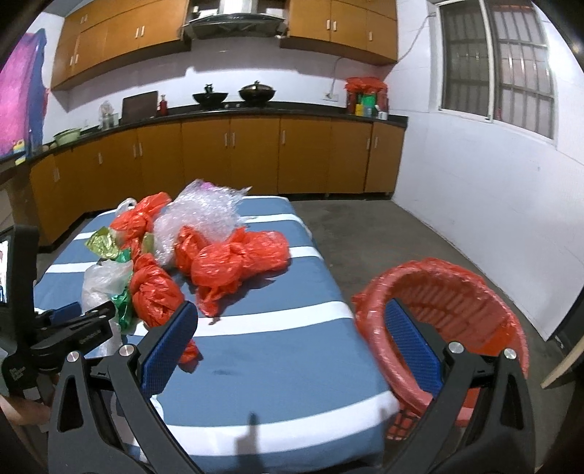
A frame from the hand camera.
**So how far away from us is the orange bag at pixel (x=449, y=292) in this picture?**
about 13.0 inches

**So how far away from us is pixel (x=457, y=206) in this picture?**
about 52.1 inches

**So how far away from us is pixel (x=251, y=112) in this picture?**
about 57.9 inches

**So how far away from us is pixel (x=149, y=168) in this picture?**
about 58.0 inches

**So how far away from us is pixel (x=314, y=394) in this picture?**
about 6.5 inches

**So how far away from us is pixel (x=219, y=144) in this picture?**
about 60.6 inches

